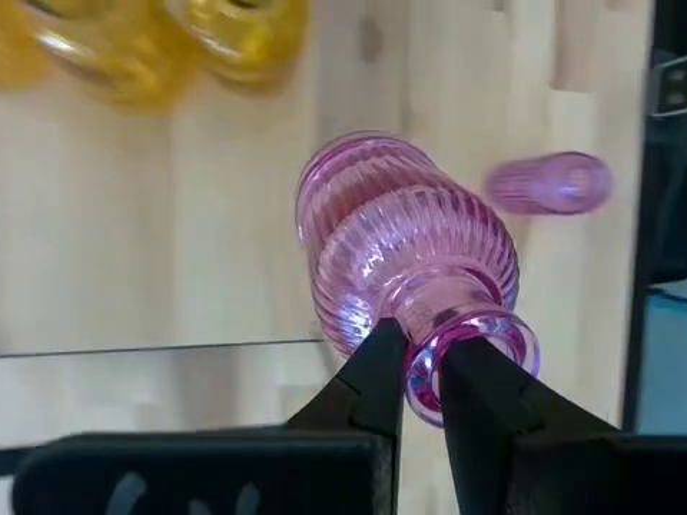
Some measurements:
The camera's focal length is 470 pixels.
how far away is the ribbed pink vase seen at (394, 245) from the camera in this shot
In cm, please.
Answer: Approximately 11.3 cm.
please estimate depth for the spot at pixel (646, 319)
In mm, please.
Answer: Looks like 415 mm.
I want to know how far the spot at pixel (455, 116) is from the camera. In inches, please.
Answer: Close to 14.4 in.
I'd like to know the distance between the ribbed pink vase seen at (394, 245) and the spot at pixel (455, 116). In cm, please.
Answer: Just about 28.5 cm.
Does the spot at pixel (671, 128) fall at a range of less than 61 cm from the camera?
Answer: Yes
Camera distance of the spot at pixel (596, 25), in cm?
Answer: Close to 37.7 cm.
